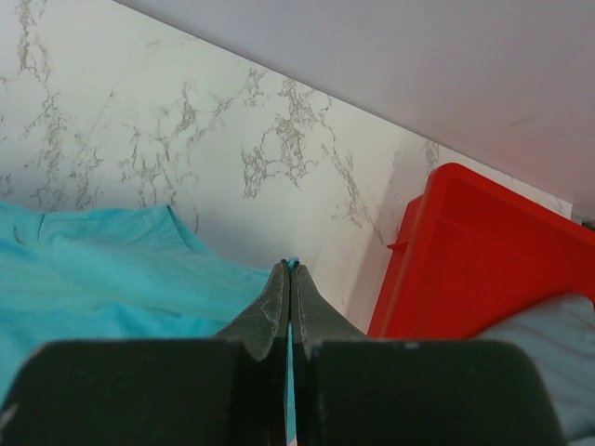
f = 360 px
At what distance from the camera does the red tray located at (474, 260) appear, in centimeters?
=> approx. 38.4 centimeters
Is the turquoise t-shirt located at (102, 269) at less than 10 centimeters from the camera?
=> no
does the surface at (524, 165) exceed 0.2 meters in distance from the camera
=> yes
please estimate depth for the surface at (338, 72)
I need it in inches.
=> approx. 13.9 inches
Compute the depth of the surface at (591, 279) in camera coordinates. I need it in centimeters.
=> approx. 38.3 centimeters
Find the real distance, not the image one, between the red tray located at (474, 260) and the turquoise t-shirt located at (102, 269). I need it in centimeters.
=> approx. 35.3 centimeters
